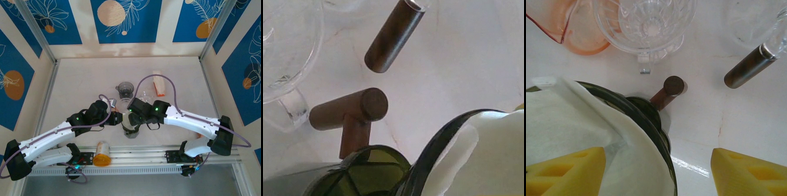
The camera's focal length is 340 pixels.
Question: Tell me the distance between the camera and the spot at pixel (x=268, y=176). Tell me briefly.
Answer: Roughly 23.5 cm.

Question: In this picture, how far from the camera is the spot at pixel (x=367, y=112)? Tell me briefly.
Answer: Somewhere near 19.0 cm.

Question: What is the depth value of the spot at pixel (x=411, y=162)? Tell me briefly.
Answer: Looks like 32.7 cm.

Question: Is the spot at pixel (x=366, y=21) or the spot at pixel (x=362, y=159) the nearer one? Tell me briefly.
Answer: The spot at pixel (x=362, y=159), I think.

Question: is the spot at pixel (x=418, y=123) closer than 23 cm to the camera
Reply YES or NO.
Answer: NO

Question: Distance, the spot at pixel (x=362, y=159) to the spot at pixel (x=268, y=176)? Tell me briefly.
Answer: It comes to 10.0 cm.

